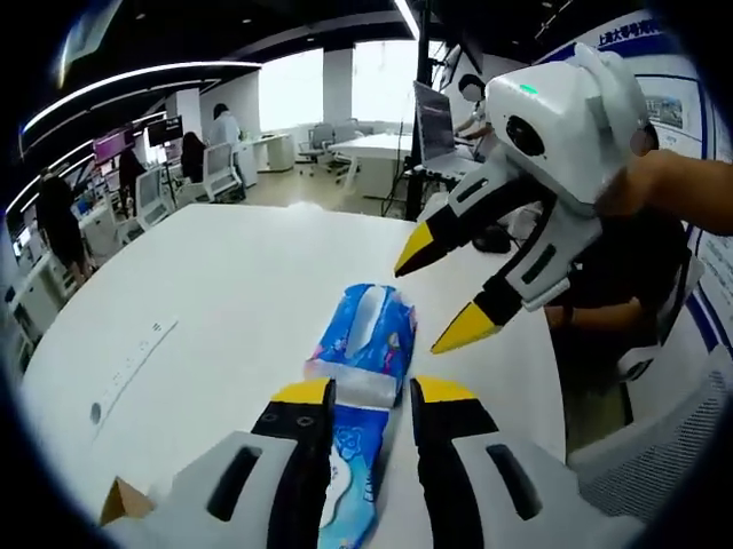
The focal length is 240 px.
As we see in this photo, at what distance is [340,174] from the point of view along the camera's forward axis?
12.335ft

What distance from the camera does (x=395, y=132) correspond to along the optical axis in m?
3.85

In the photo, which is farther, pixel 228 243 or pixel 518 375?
pixel 228 243

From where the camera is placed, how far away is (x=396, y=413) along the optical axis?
0.22m

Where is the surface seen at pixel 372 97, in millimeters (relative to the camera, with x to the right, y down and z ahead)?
(-35, -3295, 3696)

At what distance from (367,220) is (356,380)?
1.411 feet

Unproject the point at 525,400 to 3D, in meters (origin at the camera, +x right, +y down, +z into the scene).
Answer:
(0.176, 0.150, 0.214)

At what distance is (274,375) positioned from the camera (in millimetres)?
247

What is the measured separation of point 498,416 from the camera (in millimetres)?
204

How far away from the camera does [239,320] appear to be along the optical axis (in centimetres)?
31.1

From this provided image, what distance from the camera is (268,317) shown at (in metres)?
0.32

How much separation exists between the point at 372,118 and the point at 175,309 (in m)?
4.70

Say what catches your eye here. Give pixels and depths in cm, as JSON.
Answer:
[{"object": "white table", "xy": [229, 309], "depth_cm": 32.8}]

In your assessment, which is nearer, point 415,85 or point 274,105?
point 415,85

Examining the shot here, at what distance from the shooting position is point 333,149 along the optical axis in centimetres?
188.2

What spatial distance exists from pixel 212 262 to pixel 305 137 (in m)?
4.80

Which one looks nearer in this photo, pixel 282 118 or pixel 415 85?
pixel 415 85

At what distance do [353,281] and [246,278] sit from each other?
19.3cm
